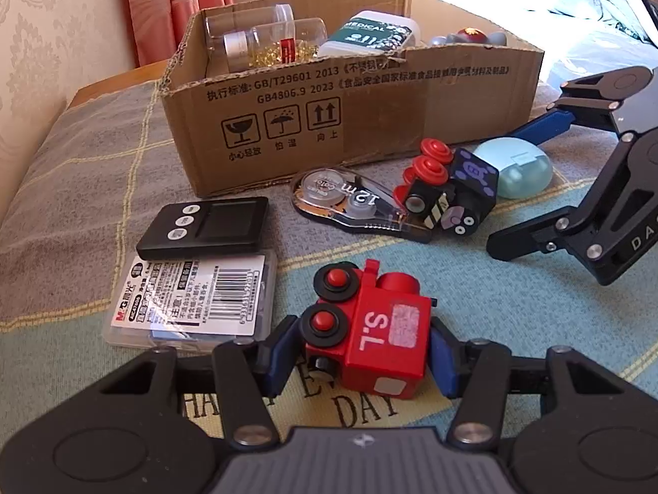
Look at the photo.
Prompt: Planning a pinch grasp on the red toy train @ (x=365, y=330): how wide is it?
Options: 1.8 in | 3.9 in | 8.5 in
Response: 1.8 in

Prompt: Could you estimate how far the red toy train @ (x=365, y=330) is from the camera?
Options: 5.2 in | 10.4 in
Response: 5.2 in

